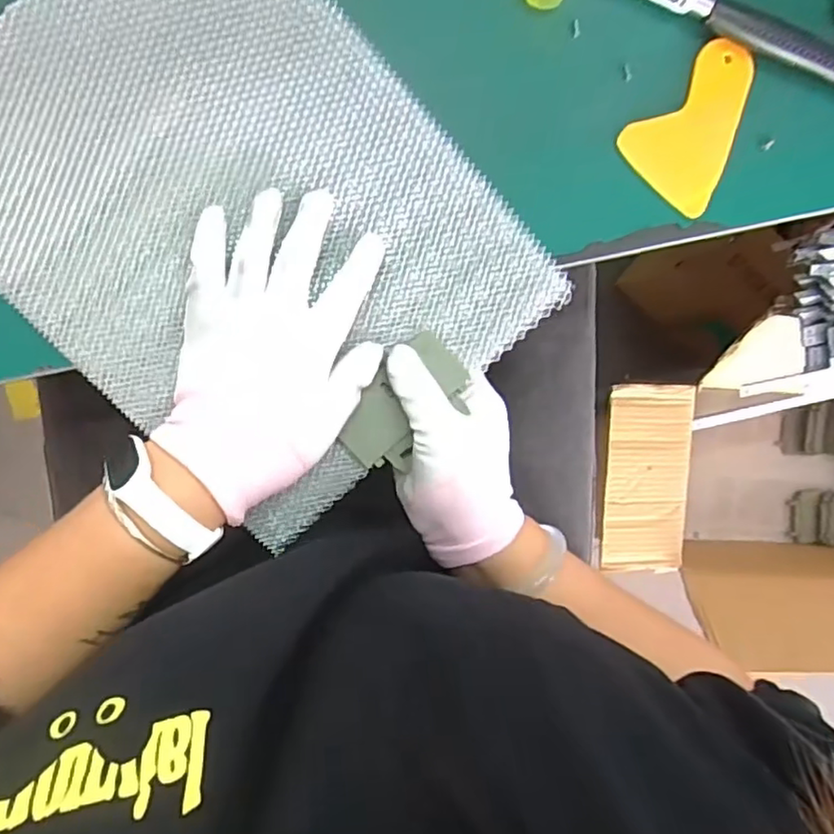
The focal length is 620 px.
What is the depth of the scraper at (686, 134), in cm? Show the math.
Endpoints: (751, 52), (635, 173)
Physical size ≈ 10.5 cm
Apparent size = √((751 − 635)² + (173 − 52)²) = 168 px
Depth = focal length × physical size ÷ apparent size = 620 × 10.5 ÷ 168 = 38.8 cm
